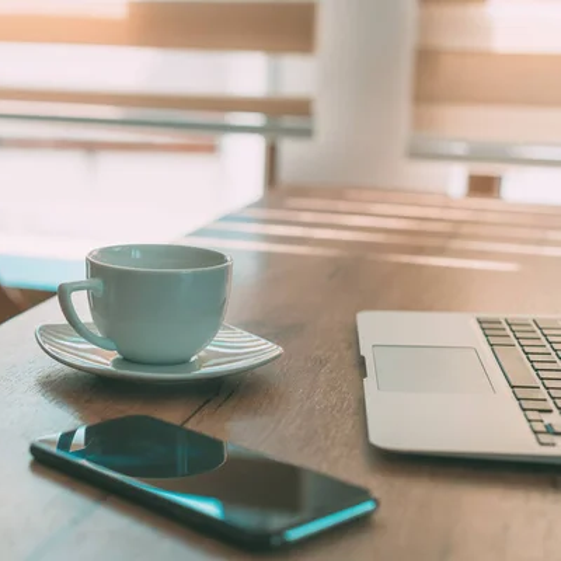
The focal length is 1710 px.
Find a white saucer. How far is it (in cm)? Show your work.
Location: (198, 369)
Endpoints: (38, 344), (279, 355)
Span in the image = √((279 − 38)² + (355 − 344)²) = 241 px
Real span ≈ 13.0 cm
Depth = focal length × real span / span in the image = 1710 × 13.0 / 241 = 92.2 cm
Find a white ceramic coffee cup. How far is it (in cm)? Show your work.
Location: (152, 300)
Endpoints: (61, 305), (227, 296)
Span in the image = √((227 − 61)² + (305 − 296)²) = 166 px
Real span ≈ 8.8 cm
Depth = focal length × real span / span in the image = 1710 × 8.8 / 166 = 90.7 cm
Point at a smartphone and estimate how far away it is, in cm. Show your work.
Location: (206, 481)
Endpoints: (38, 439), (369, 512)
Span in the image = √((369 − 38)² + (512 − 439)²) = 339 px
Real span ≈ 14.9 cm
Depth = focal length × real span / span in the image = 1710 × 14.9 / 339 = 75.2 cm
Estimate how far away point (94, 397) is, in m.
0.882
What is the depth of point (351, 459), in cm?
80.6
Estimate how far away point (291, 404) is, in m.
0.879
